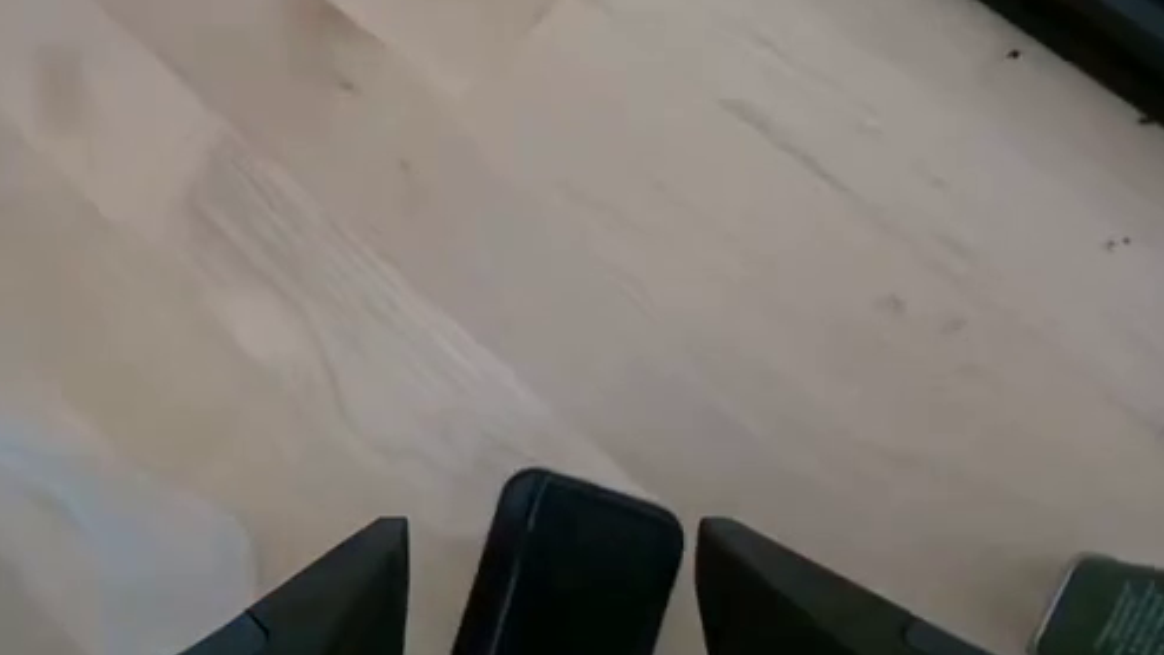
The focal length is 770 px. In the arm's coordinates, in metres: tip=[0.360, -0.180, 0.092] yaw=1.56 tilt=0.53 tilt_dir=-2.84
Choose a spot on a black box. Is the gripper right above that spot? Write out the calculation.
Black box: pixel (545, 646)
Where the gripper would land: (584, 530)
Error right in the image ≈ -0.002 m
Error up in the image ≈ -0.017 m
Image right, in the arm's axes = (cos(yaw), sin(yaw)) = (cos(1.56), sin(1.56)) = (0.011, 1.000)
Image up, in the arm's axes = (-sin(yaw), cos(yaw)) = (-1.000, 0.011)
Move = error right × image right + error up × image up = -0.002 × (0.011, 1.000) + (-0.017) × (-1.000, 0.011) = (0.017, -0.002) m
Goal = tip + move = (0.360, -0.180) + (0.017, -0.002) = (0.377, -0.182) m
Distance to move = √(0.017² + (-0.002)²) = 0.017 m
Lined up (within 0.02 m)? 0.017 < 0.02, so yes
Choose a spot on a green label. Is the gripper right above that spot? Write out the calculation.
Green label: pixel (1136, 623)
Where the gripper would land: (584, 530)
Error right in the image ≈ 0.113 m
Error up in the image ≈ -0.018 m
Image right, in the arm's axes = (cos(yaw), sin(yaw)) = (cos(1.56), sin(1.56)) = (0.011, 1.000)
Image up, in the arm's axes = (-sin(yaw), cos(yaw)) = (-1.000, 0.011)
Move = error right × image right + error up × image up = 0.113 × (0.011, 1.000) + (-0.018) × (-1.000, 0.011) = (0.019, 0.113) m
Goal = tip + move = (0.360, -0.180) + (0.019, 0.113) = (0.379, -0.067) m
Distance to move = √(0.019² + 0.113²) = 0.115 m
Lined up (within 0.02 m)? 0.115 ≥ 0.02, so no
